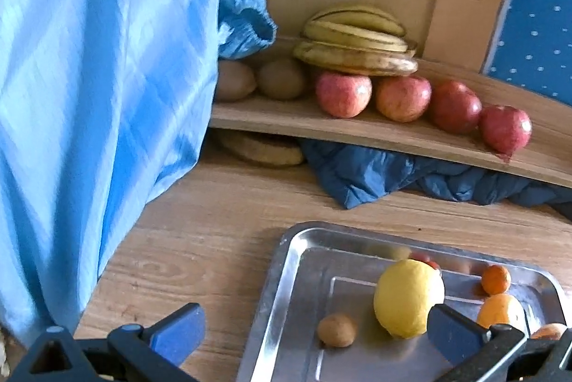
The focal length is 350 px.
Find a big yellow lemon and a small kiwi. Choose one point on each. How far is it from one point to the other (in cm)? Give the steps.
Big yellow lemon: at (408, 298), depth ≈ 24.0 cm
Small kiwi: at (337, 330), depth ≈ 24.3 cm
Offset across the image ≈ 5.6 cm
Depth offset = 24.3 - 24.0 = 0.3 cm
Total distance = √(offset across the image² + depth offset²) = √(5.6² + 0.3²) = 5.6 cm
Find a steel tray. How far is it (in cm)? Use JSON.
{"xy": [294, 253], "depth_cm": 30.9}
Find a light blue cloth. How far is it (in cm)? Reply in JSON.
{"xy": [69, 84], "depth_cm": 20.3}
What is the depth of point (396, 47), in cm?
36.4
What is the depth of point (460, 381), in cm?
6.7
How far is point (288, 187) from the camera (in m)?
0.388
